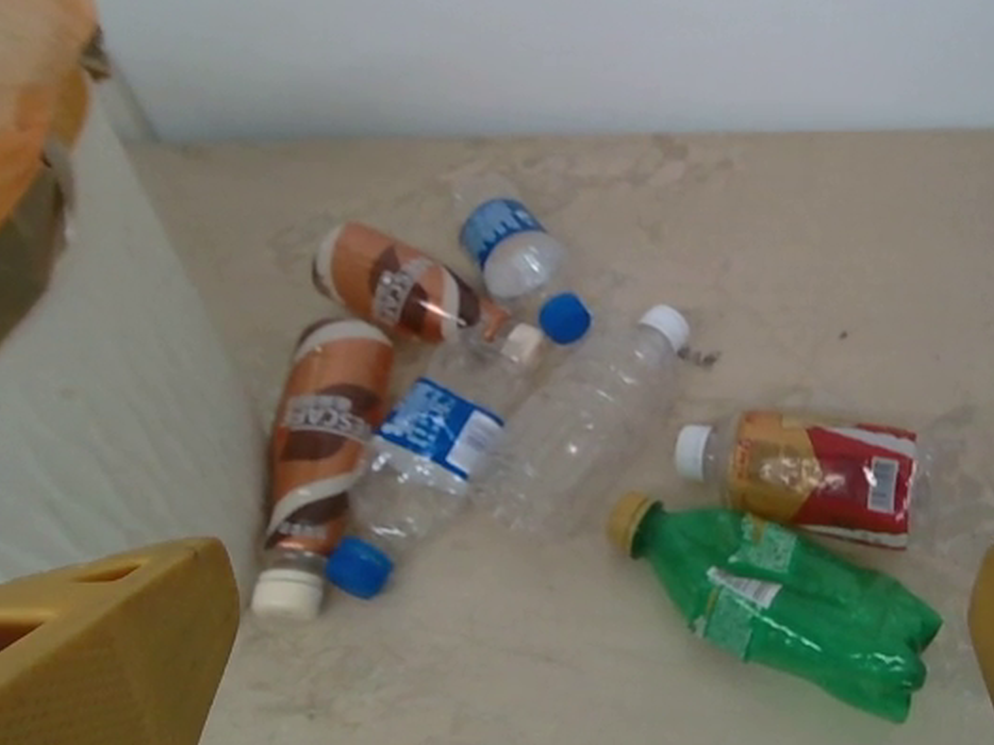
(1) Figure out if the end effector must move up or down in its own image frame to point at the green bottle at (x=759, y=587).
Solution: Down.
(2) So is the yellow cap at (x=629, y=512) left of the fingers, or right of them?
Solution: Right.
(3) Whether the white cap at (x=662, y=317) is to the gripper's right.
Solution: Yes.
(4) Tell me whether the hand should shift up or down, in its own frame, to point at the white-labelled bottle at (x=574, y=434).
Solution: Down.
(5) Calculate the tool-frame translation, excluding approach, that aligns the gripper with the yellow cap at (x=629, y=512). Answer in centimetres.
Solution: Right 1.3 cm, down 19.2 cm.
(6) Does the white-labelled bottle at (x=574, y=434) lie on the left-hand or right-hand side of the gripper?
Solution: Left.
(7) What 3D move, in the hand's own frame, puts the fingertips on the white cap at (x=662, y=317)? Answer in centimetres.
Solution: Right 3.5 cm, down 13.7 cm, forward 33.5 cm.
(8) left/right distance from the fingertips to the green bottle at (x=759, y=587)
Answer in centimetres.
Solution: Right 7.0 cm.
